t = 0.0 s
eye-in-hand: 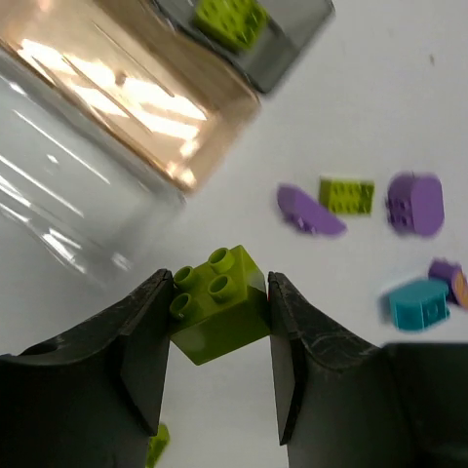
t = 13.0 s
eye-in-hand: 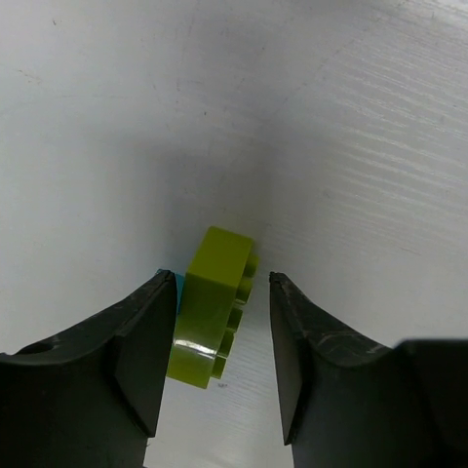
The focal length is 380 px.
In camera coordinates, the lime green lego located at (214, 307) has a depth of 0.140 m.
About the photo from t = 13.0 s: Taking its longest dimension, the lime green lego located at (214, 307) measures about 0.065 m.
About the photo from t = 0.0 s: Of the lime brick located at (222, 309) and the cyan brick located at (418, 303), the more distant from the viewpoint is the cyan brick.
